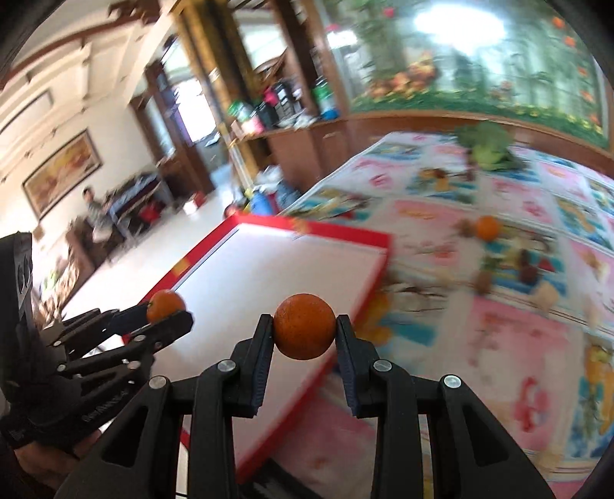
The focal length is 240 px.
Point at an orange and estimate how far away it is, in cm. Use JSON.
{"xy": [303, 321], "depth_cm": 10.6}
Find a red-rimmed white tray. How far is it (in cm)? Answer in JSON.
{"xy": [252, 262], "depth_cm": 28.9}
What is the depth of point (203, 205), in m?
3.00
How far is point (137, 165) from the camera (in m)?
3.44
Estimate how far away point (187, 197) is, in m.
3.48
